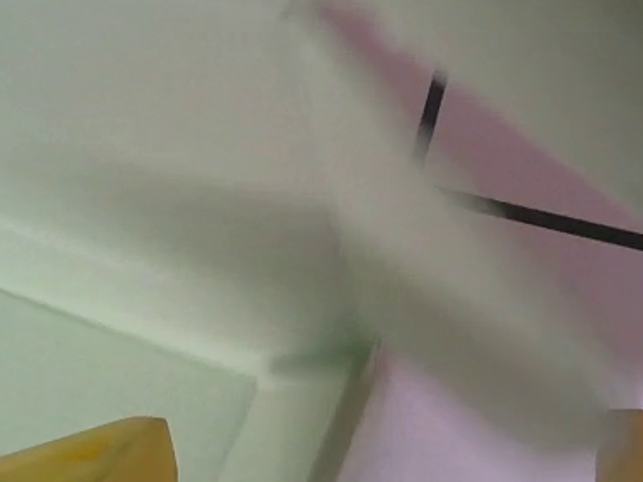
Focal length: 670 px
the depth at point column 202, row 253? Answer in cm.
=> 18.4cm or so.
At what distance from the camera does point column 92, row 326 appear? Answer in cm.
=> It's roughly 19.8cm from the lens.
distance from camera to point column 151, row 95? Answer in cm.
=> It's roughly 19.1cm from the lens.
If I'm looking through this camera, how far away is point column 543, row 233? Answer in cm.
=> Maybe 16.0cm.
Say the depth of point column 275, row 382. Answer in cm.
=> Close to 17.8cm.
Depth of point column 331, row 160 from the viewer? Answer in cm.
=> Point column 331, row 160 sits about 17.6cm away.
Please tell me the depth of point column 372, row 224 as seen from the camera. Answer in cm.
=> About 17.1cm from the camera.
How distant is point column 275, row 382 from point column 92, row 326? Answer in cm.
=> 5.8cm or so.
